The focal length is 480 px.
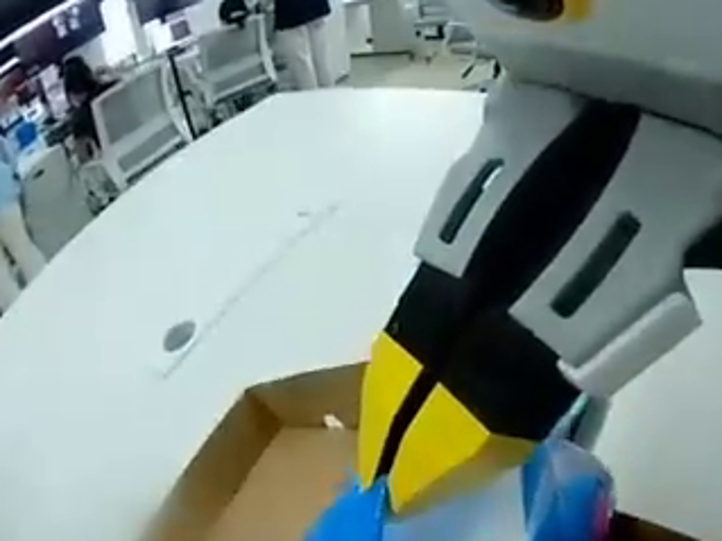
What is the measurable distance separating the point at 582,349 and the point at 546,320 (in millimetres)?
11

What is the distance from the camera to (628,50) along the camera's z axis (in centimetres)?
7.5

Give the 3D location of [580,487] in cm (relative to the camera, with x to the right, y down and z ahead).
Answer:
(6.3, 6.3, 11.8)

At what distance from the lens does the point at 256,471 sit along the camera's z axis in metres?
0.310

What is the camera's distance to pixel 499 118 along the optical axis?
0.417 feet

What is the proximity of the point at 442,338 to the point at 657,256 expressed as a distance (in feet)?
0.180

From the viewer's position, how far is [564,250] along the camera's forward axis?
9.9cm

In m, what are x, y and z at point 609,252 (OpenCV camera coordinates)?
(0.052, -0.006, 0.092)

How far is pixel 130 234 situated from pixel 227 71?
257.4cm

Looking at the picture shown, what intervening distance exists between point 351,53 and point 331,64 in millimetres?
1009

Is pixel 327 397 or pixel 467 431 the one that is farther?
pixel 327 397

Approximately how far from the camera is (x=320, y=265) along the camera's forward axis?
0.508 meters

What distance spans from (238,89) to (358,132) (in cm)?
257.8

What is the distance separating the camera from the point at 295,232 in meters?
0.579

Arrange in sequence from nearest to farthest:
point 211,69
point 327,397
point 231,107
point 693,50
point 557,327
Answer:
point 693,50
point 557,327
point 327,397
point 211,69
point 231,107

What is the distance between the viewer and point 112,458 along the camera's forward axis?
0.388m

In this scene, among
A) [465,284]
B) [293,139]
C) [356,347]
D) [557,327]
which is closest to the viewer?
[557,327]

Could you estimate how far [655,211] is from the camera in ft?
0.278

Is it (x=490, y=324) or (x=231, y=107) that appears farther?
(x=231, y=107)

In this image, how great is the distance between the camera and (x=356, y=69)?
4246mm

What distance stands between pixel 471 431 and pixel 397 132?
0.718m

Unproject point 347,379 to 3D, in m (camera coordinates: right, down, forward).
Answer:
(-0.008, 0.057, 0.253)

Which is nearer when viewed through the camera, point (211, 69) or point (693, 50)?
point (693, 50)
